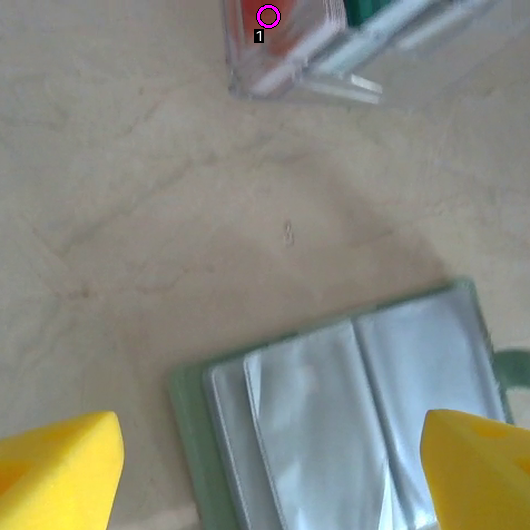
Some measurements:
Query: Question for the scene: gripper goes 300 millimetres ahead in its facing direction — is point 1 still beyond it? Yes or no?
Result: No
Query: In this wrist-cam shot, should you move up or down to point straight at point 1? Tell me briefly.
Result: Nudge it up.
